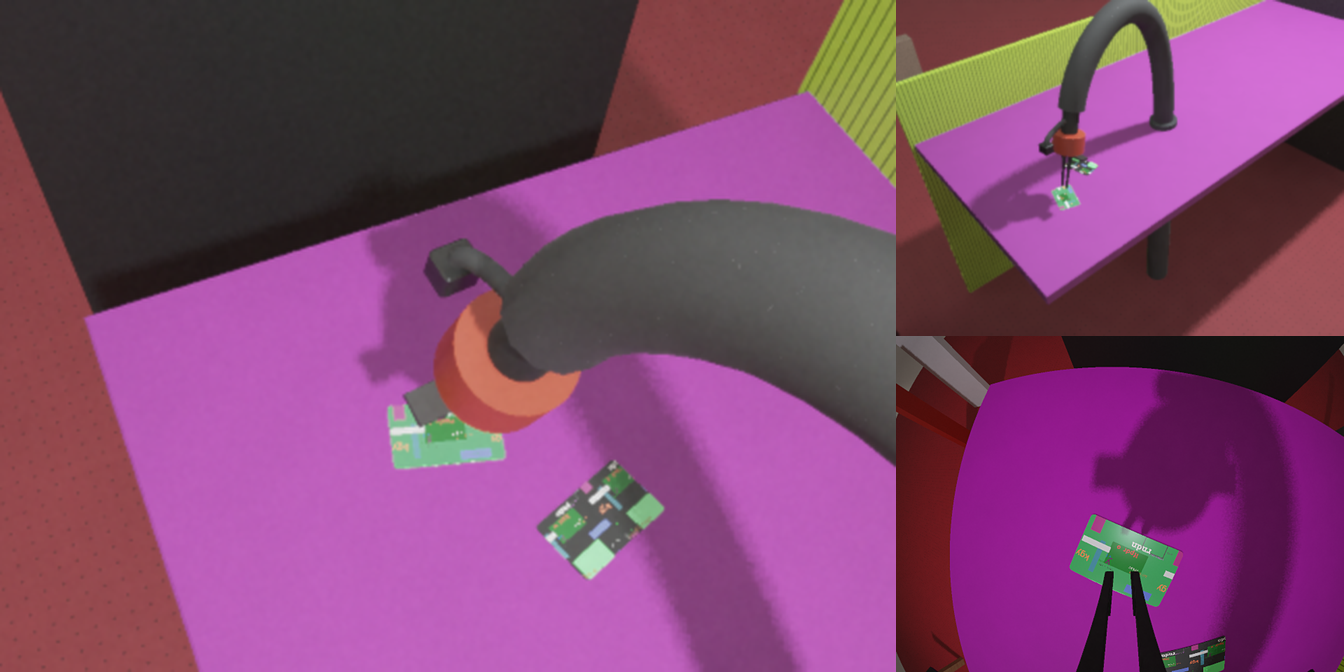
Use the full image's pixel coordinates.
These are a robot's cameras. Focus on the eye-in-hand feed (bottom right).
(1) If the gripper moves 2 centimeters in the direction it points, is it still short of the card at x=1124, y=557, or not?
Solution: Yep
